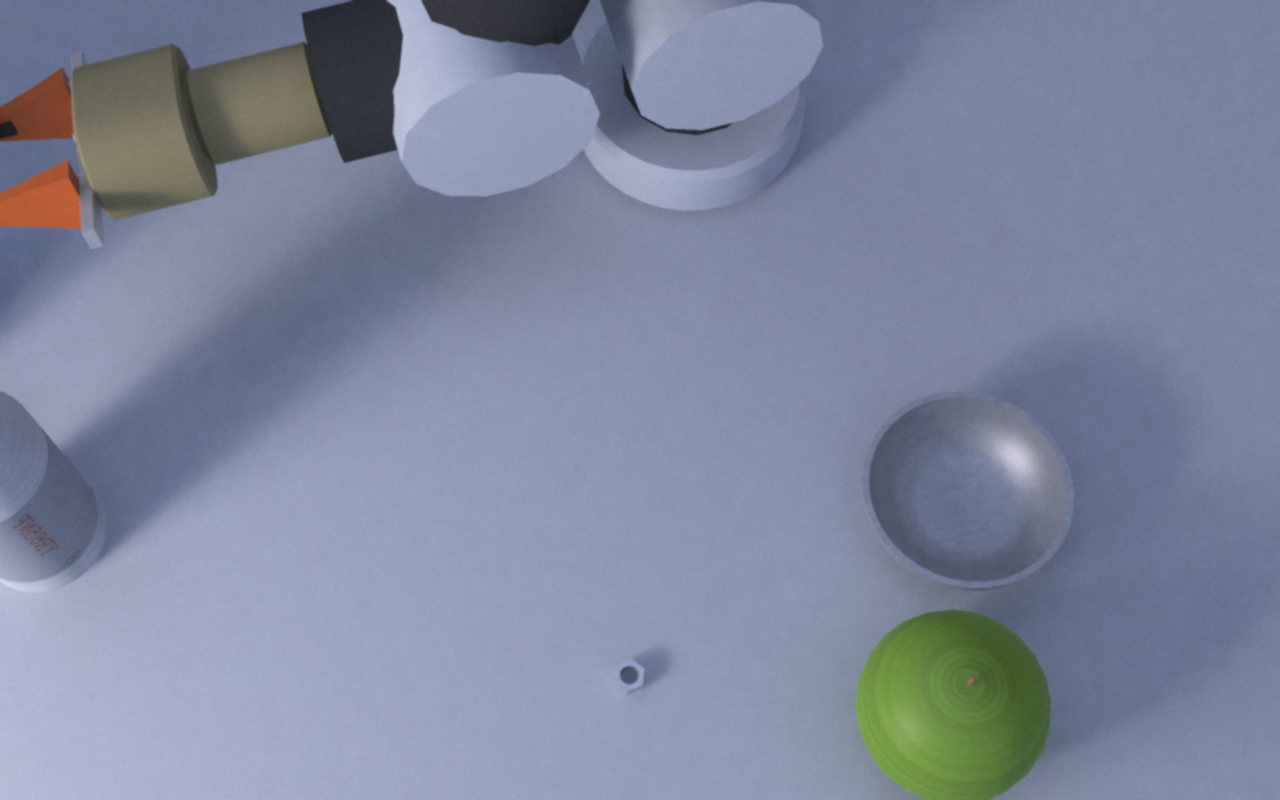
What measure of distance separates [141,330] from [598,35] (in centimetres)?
27.3

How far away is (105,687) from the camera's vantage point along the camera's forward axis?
2.351ft

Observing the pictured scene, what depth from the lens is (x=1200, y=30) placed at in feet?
2.85

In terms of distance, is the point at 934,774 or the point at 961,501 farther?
the point at 961,501

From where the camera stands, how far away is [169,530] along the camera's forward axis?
29.42 inches

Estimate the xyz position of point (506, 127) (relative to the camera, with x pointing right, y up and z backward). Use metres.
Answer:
(-0.059, 0.120, -0.706)

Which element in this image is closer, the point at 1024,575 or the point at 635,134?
the point at 1024,575

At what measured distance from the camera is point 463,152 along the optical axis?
714 mm

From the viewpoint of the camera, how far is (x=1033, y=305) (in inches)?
31.47

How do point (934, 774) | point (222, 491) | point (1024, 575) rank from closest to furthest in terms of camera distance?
point (934, 774) < point (1024, 575) < point (222, 491)

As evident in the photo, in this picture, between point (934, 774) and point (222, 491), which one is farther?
point (222, 491)

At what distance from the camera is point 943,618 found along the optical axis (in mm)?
668

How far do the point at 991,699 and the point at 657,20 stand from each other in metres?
0.32

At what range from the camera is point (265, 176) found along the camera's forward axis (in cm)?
82.7

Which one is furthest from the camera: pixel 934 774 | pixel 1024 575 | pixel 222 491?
pixel 222 491

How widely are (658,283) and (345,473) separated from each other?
18.1 cm

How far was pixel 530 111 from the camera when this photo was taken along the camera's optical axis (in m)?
0.70

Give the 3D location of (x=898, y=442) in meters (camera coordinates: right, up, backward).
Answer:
(0.121, -0.020, -0.751)

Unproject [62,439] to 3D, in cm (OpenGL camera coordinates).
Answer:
(-27.5, -1.9, -76.6)

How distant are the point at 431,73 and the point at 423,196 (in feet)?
0.48

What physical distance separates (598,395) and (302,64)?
0.677 feet

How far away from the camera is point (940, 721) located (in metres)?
0.64

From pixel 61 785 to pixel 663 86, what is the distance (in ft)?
1.33
